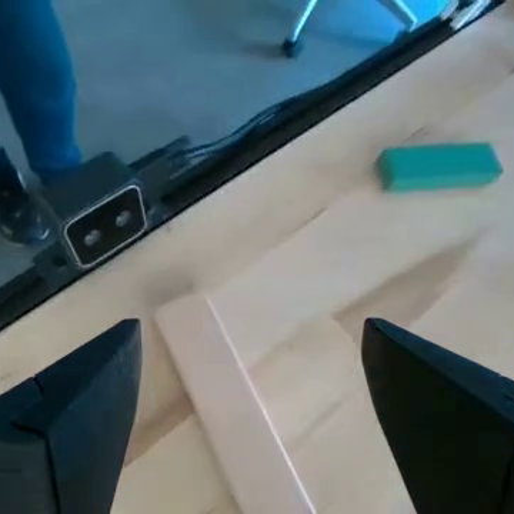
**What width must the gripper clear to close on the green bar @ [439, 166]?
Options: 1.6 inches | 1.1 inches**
1.1 inches

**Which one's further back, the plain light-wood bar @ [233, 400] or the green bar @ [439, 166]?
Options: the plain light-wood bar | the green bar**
the green bar

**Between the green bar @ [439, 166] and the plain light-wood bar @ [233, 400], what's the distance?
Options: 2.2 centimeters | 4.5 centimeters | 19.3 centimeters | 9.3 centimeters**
19.3 centimeters

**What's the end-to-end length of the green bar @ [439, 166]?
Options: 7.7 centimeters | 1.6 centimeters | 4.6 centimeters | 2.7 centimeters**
7.7 centimeters

